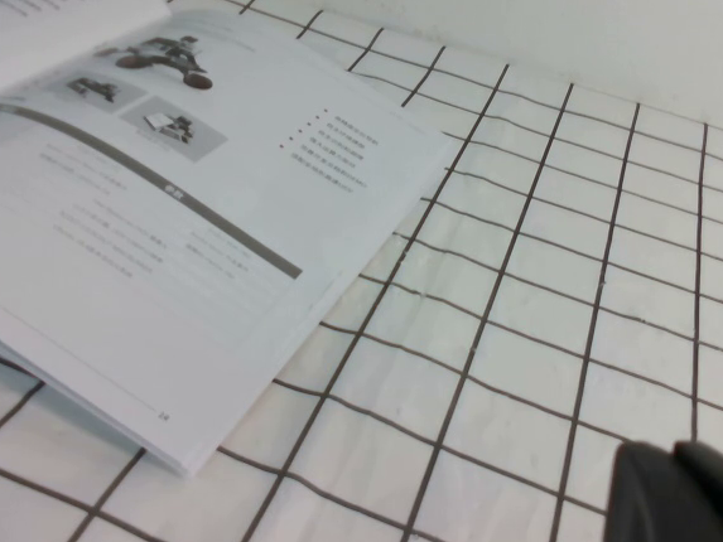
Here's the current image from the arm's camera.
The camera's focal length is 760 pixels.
**Which is the more faraway one, the book near 162,202 or the spot at 466,135?**
the spot at 466,135

**Which is the more faraway one, the spot at 174,332 or the spot at 718,289?**
the spot at 718,289

**Which is the more faraway one, the spot at 655,232 or the spot at 399,13?**
the spot at 399,13

**Which is the more faraway one, the spot at 10,105 or the spot at 323,56?**
the spot at 323,56

**how far the spot at 718,289 from the book near 162,202**
roughly 286 mm

